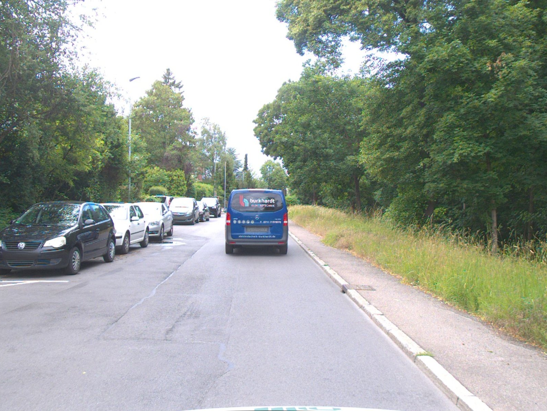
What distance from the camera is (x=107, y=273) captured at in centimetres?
1139

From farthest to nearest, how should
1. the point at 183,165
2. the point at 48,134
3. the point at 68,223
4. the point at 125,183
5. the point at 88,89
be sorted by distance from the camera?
the point at 183,165, the point at 125,183, the point at 88,89, the point at 48,134, the point at 68,223

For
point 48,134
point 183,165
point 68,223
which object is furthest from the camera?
point 183,165

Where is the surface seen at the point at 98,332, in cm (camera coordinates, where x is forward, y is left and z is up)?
(640, 203, -141)

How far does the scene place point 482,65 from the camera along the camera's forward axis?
15.5 metres

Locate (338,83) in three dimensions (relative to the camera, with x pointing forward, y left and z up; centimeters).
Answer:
(3514, -412, 742)

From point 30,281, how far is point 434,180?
1205cm

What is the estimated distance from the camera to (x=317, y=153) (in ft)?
113

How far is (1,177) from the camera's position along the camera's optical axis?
1581cm

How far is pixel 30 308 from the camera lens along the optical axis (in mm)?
7779

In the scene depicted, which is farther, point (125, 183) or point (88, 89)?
point (125, 183)

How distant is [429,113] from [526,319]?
1279 centimetres

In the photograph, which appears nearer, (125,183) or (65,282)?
(65,282)

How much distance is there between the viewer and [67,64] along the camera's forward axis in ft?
58.8

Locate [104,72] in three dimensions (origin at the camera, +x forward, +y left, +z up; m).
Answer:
(20.35, 6.25, 4.67)

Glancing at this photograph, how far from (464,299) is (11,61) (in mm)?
13907

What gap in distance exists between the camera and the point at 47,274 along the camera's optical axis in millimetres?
11275

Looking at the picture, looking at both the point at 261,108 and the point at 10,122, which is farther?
the point at 261,108

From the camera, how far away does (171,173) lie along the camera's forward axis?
62306 millimetres

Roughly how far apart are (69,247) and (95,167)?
12.9 meters

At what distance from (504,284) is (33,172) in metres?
14.9

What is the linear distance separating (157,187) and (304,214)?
54.7 feet

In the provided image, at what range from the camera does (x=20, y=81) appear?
1532cm
